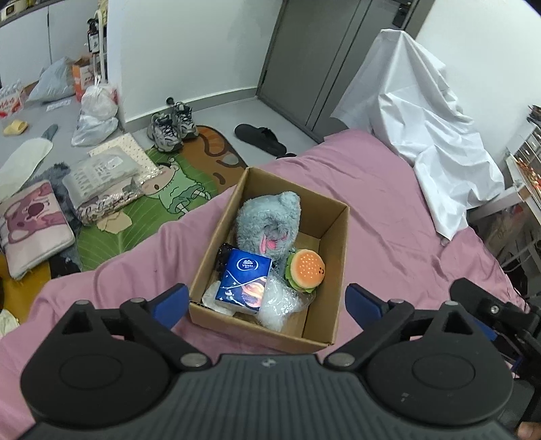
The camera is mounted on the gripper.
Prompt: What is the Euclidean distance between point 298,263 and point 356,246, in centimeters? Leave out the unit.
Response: 15.8

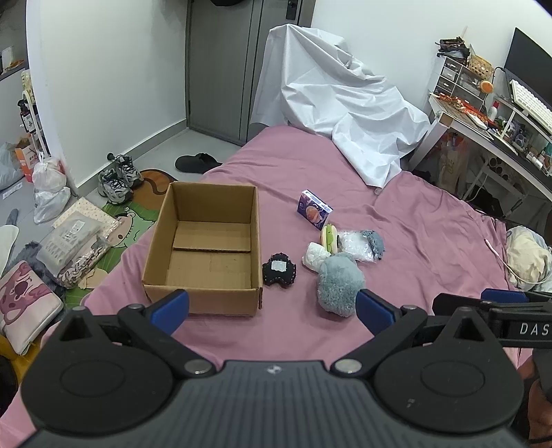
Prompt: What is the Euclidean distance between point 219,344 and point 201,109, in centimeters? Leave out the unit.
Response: 155.6

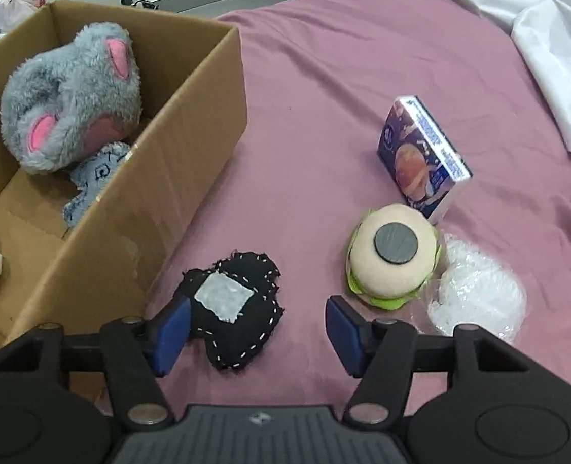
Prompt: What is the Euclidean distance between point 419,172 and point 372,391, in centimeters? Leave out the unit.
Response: 17.9

